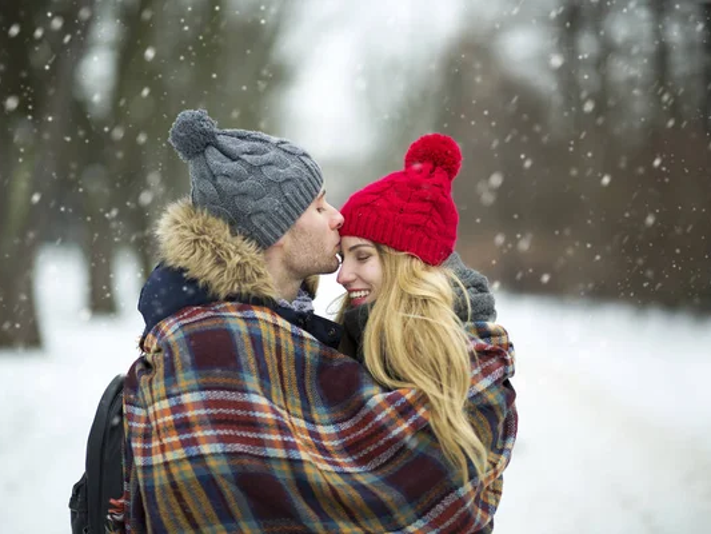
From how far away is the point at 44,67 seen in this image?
10.8 meters

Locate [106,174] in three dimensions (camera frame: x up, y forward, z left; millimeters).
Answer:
(1956, 16021, 5263)

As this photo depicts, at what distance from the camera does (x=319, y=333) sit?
2977mm

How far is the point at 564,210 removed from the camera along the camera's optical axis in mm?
16787

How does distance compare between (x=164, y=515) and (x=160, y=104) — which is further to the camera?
(x=160, y=104)

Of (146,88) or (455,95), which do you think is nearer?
(146,88)

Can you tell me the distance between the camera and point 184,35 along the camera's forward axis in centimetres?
1479

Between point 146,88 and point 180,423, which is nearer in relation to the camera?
point 180,423

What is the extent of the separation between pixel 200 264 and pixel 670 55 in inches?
540

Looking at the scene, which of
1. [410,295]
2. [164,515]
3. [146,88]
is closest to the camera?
[164,515]

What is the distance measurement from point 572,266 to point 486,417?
14.3 meters

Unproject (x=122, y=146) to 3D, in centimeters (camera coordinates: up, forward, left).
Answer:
(242, 1521, 467)

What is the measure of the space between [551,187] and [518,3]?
493 centimetres

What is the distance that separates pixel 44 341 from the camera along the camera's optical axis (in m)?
11.0

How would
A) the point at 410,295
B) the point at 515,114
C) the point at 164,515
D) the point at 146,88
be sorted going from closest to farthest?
the point at 164,515
the point at 410,295
the point at 146,88
the point at 515,114

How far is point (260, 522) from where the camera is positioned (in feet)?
8.14

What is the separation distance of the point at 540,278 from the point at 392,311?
15.7 m

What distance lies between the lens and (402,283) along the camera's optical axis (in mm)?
3060

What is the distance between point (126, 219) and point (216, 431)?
16.0 metres

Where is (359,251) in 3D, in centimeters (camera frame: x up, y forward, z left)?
(7, 330, -2)

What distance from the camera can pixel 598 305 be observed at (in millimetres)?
16009

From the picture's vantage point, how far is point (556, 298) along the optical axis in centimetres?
1743

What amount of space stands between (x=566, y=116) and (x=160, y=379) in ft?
51.0
